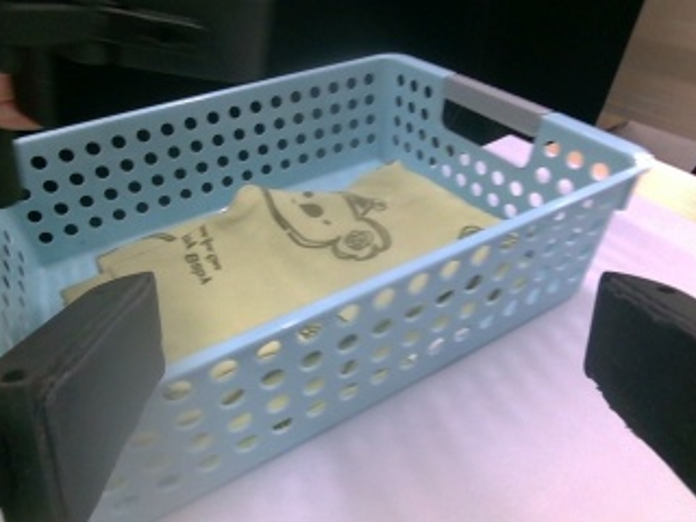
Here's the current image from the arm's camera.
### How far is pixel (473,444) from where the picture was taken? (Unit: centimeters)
20.1 cm

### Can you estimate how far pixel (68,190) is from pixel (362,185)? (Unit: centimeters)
18.0 cm

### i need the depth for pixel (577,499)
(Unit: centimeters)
18.3 cm

